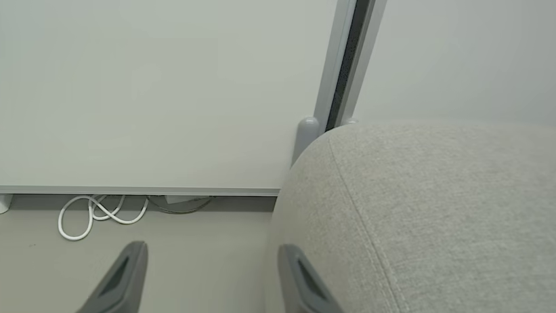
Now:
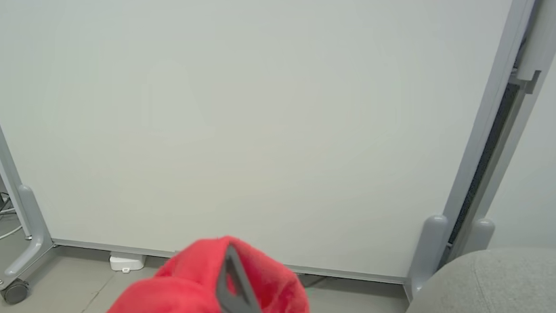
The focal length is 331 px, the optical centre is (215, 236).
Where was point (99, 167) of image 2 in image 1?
out of view
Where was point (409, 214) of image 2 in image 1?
[283, 118]
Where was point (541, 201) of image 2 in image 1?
[401, 97]
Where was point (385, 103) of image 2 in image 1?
out of view
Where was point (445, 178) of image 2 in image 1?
[314, 75]
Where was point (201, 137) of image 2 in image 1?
[41, 31]
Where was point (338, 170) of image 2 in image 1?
[206, 69]
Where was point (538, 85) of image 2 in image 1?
out of view
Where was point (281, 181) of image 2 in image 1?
[146, 85]
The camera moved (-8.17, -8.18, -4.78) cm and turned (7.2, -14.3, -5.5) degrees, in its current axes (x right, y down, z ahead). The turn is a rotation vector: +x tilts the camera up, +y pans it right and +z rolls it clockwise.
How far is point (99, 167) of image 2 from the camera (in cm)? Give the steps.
Same point in image 1: out of view, so can't triangulate
Depth by eye ~ 75.2 cm
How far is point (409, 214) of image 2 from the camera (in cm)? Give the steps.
Same point in image 1: (283, 118)
Lens distortion: small
With the camera's turn undone = (283, 118) rotated by (-7.2, 14.3, 5.5) degrees = (381, 166)
Parallax in y = 166 - 214 = -48 px
Pixels from centre = 166 - 236 = -70 px
Depth = (focal length * move down - pixels from centre * move ahead) / parallax = (331 * (-8.18) - (-70) * (-4.78)) / (-48) = (-2707.58 - 334.6) / (-48) = -3042.18 / (-48) = 63.4 cm
